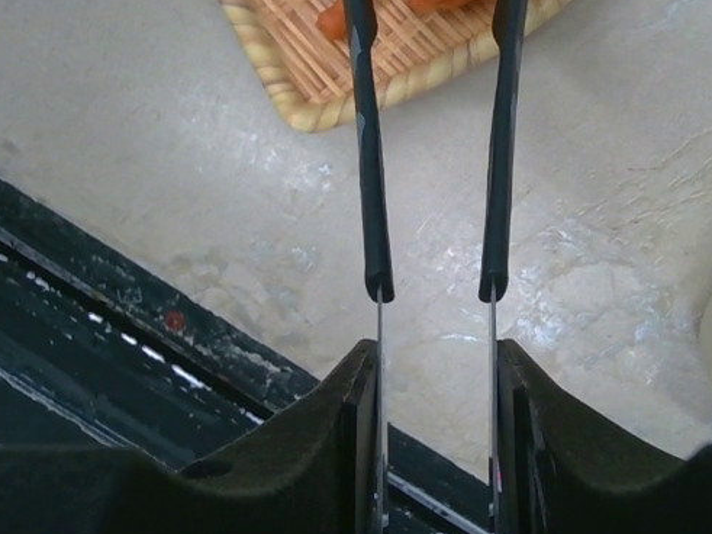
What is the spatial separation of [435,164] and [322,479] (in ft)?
0.705

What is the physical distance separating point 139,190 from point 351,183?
0.108 metres

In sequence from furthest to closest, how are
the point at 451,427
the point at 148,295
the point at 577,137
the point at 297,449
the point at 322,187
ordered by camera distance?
the point at 148,295 → the point at 451,427 → the point at 322,187 → the point at 577,137 → the point at 297,449

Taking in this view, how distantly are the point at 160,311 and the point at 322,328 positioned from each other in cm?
8.8

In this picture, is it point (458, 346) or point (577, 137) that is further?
point (458, 346)

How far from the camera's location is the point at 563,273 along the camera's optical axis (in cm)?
27.0

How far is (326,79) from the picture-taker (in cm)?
24.0

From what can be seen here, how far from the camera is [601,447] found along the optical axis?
7.6 centimetres

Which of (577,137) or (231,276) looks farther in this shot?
(231,276)

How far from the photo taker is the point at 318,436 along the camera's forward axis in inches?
3.38

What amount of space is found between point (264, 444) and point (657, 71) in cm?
22.1

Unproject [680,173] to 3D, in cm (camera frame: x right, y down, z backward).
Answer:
(13.3, -3.8, -24.2)

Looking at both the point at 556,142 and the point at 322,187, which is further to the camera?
the point at 322,187

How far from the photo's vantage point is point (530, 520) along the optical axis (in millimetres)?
84

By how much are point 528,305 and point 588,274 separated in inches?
1.19

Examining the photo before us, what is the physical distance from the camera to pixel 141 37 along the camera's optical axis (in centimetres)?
29.5

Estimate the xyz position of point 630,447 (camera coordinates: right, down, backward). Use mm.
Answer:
(35, 23, -76)

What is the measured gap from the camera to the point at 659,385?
0.896ft

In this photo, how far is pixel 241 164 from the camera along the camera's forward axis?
30.0cm

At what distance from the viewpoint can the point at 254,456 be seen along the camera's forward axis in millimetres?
78

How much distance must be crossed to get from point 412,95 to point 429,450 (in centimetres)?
18.1

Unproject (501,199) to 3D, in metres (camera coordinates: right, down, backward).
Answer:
(0.034, -0.016, -0.146)

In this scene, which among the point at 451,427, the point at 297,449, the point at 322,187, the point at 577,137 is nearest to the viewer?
the point at 297,449
